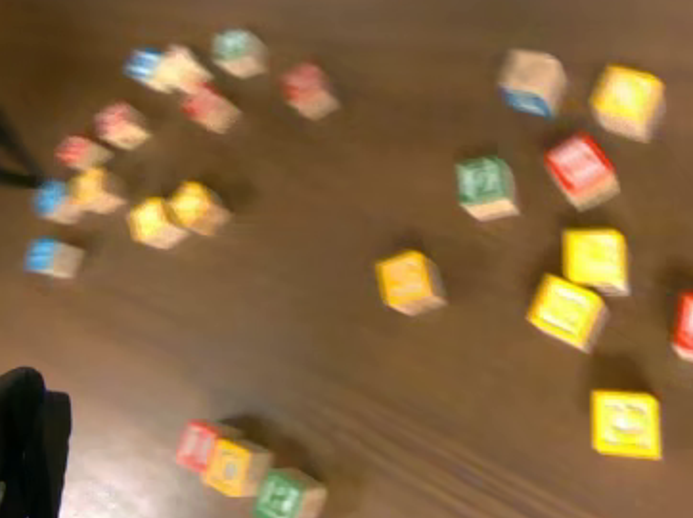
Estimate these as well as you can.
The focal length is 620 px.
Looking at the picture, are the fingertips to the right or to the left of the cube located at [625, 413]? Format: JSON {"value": "left"}
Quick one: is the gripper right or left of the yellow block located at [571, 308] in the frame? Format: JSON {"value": "left"}
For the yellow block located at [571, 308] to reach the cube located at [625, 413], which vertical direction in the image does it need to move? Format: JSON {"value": "down"}
